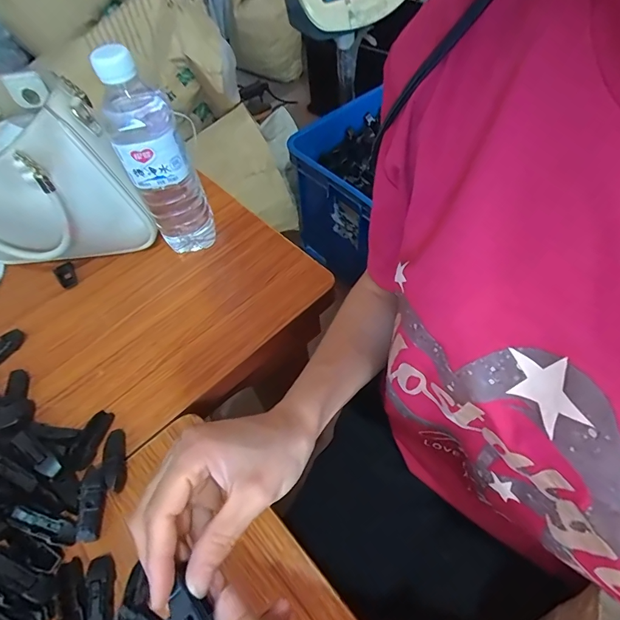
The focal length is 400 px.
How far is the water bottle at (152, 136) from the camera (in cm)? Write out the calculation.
Edge pixels: (109, 44), (191, 252)
Actual size ≈ 23.2 cm
Size in the image = √((191 - 109)² + (252 - 44)²) = 224 px
Depth = focal length · actual size / size in the image = 400 · 23.2 / 224 = 41.4 cm
